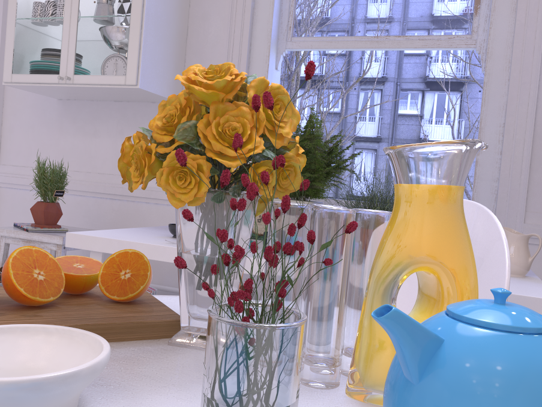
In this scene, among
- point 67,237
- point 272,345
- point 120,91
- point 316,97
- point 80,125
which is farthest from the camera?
point 316,97

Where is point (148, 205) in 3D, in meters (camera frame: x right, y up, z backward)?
(-0.66, -0.01, -2.89)

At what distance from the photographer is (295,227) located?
0.41m

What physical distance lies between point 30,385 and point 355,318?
334 millimetres

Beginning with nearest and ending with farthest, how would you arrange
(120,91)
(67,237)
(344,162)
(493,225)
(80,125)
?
(493,225), (67,237), (344,162), (120,91), (80,125)

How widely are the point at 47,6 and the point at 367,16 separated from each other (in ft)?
5.15

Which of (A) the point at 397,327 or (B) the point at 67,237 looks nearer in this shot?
(A) the point at 397,327

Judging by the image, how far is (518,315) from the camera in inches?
13.1

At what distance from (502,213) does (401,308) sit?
127 centimetres

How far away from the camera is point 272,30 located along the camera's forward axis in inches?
106

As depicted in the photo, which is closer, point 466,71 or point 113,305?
point 113,305

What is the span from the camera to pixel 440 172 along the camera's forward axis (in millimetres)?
505

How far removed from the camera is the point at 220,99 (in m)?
0.56

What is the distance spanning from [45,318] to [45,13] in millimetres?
2423

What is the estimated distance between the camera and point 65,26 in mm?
2594

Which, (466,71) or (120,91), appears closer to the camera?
(120,91)

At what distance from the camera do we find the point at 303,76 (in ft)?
19.9

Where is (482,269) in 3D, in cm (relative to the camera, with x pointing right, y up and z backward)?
(41, -13, -102)

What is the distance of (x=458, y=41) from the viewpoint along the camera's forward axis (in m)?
2.47

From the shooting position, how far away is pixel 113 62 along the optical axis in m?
2.50

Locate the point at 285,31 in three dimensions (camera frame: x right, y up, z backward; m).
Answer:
(0.07, 0.89, -2.76)

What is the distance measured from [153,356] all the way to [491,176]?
6.77 ft

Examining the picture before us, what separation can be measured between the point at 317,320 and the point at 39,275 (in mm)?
372
